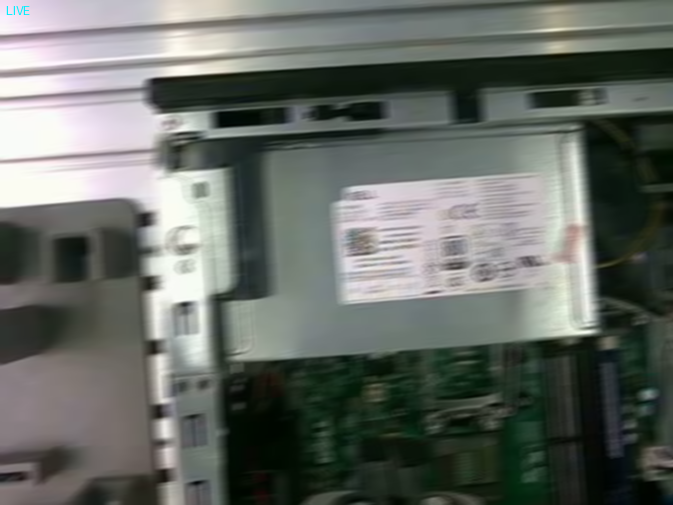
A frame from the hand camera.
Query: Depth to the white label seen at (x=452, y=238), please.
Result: approximately 8.6 inches
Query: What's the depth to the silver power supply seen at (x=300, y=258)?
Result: approximately 8.6 inches
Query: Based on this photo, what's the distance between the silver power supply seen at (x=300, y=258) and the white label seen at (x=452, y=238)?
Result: approximately 2.2 inches
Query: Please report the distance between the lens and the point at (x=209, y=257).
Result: approximately 8.2 inches
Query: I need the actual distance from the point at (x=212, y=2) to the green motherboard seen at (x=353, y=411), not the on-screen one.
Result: approximately 10.6 inches
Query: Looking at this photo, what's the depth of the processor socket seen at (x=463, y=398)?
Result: approximately 14.1 inches
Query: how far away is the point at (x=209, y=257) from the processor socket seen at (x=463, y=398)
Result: approximately 8.2 inches
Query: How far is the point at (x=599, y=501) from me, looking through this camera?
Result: approximately 13.8 inches
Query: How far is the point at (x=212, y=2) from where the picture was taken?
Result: approximately 15.0 inches
